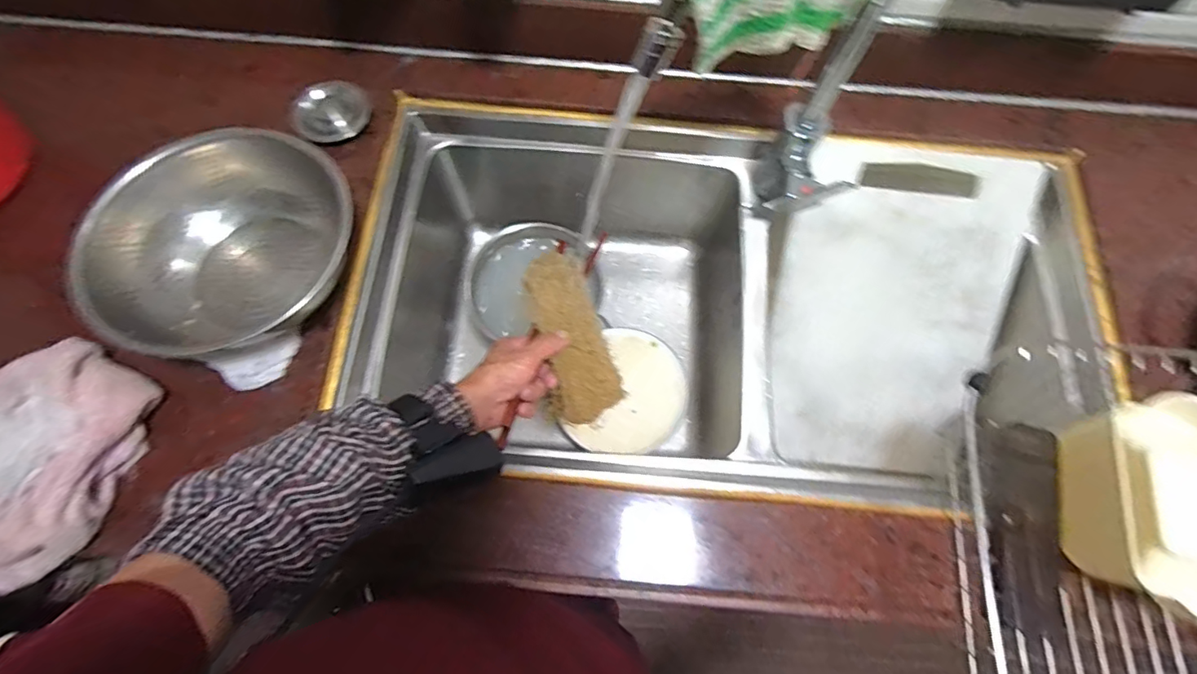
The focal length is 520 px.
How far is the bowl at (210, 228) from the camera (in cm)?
51.5
